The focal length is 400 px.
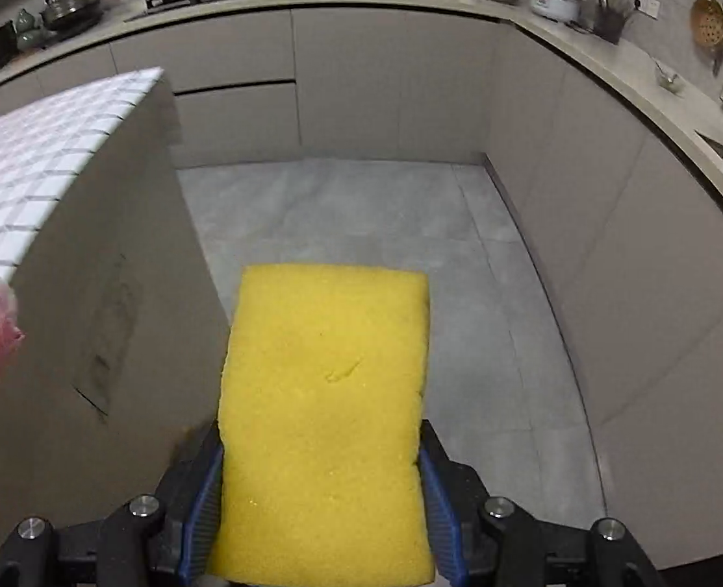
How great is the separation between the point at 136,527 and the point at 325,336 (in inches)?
3.01

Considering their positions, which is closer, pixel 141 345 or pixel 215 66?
pixel 141 345

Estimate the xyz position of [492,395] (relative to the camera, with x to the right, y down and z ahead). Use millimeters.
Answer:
(391, 293, 1105)

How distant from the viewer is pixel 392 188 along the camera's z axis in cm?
169.2

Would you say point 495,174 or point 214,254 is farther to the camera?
point 495,174

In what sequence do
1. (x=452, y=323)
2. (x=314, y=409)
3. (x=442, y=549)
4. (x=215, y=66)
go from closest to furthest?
(x=442, y=549) → (x=314, y=409) → (x=452, y=323) → (x=215, y=66)

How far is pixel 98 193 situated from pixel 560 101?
4.178 feet

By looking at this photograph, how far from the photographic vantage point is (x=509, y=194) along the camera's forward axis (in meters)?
1.563

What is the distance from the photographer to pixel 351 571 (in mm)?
81

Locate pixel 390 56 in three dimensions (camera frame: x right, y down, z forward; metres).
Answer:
(0.138, -0.957, 1.407)

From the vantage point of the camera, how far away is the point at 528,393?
43.85 inches

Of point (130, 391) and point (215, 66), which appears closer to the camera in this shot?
point (130, 391)

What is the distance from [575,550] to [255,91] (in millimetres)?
1767

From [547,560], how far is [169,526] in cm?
7.7

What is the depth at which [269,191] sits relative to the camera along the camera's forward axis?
1.649 m

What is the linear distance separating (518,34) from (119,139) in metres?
1.457

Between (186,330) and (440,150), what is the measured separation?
1512 mm

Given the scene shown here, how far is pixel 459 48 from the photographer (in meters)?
1.370

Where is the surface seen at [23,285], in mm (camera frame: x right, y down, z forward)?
(-252, -12, 221)

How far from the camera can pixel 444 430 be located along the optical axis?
1.031 m

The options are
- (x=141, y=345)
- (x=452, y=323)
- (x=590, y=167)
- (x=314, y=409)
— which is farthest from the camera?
(x=452, y=323)

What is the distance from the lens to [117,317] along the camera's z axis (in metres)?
0.415

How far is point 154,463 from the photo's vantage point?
0.476m
